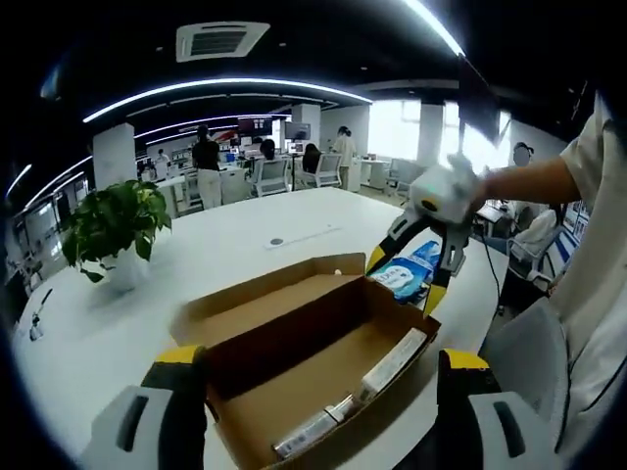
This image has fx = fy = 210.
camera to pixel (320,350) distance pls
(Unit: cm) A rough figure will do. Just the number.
30
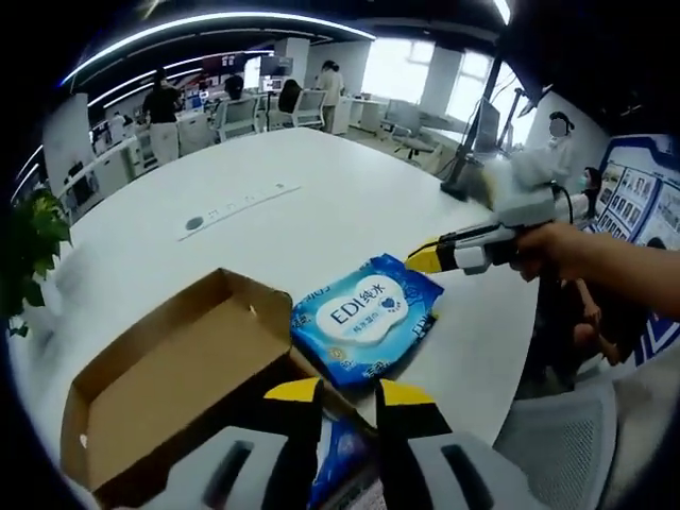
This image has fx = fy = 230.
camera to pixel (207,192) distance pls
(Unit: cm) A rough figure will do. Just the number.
43
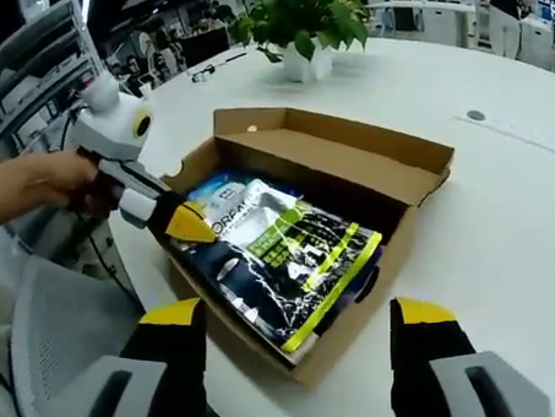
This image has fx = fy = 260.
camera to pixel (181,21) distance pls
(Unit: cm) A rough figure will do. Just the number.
467
